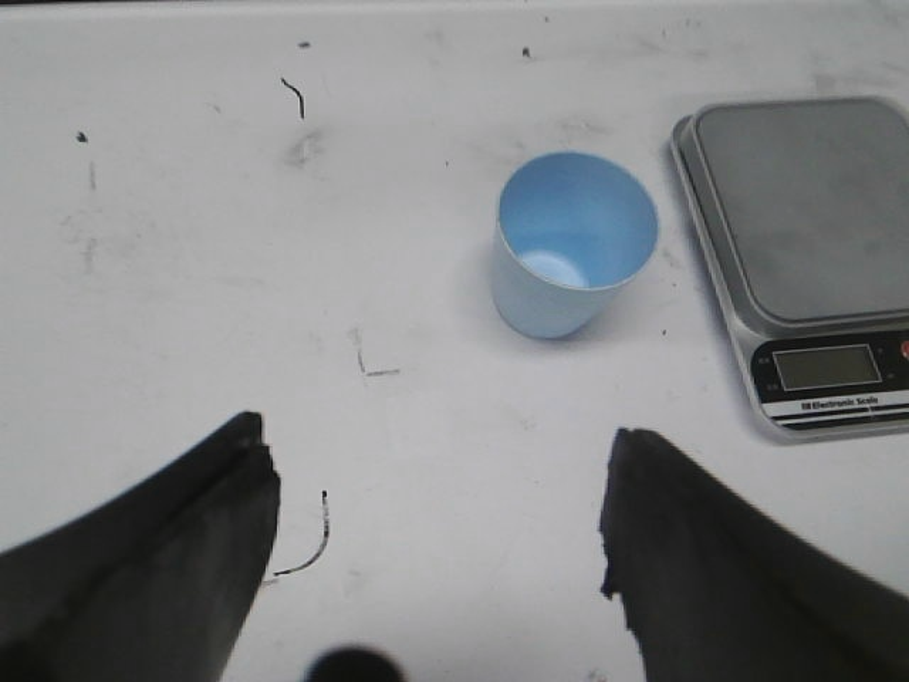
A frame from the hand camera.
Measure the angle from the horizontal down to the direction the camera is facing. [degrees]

67 degrees

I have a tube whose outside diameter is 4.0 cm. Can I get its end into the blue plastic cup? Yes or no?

yes

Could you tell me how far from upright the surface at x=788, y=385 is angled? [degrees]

88 degrees

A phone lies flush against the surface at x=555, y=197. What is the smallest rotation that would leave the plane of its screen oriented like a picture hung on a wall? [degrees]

10 degrees

